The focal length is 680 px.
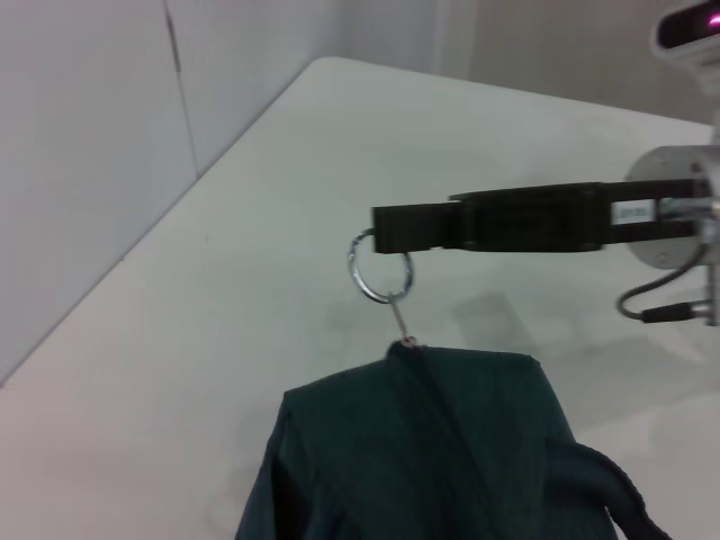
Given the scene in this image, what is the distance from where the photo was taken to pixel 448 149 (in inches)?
25.35

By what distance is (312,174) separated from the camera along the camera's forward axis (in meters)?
0.610

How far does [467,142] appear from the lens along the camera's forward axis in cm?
65.2

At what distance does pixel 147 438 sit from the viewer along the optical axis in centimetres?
42.4

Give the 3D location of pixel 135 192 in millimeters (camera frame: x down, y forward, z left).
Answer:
(-60, 520, 164)

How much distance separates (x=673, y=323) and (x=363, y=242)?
234mm

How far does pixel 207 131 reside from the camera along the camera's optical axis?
0.590 m

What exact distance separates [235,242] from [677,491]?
351mm

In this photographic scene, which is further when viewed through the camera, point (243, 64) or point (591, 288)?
point (243, 64)

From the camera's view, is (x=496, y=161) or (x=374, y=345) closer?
(x=374, y=345)

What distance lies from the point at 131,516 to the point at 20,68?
25.8cm

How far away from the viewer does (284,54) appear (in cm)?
68.1

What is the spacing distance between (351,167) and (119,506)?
1.143ft

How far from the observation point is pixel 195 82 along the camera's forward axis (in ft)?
1.802

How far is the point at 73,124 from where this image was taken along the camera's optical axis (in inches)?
17.19

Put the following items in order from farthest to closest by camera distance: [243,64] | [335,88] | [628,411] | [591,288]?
[335,88] → [243,64] → [591,288] → [628,411]

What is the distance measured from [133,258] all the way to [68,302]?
64mm

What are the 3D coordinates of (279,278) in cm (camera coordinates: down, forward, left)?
(0.4, 52.1, 5.6)

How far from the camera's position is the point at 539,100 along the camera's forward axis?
711 mm

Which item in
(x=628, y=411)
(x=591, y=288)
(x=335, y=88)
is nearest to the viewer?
(x=628, y=411)

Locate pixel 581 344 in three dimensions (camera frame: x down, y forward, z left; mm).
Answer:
(50, 479, -158)

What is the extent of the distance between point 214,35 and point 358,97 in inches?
7.44

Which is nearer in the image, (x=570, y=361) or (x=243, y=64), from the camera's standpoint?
(x=570, y=361)
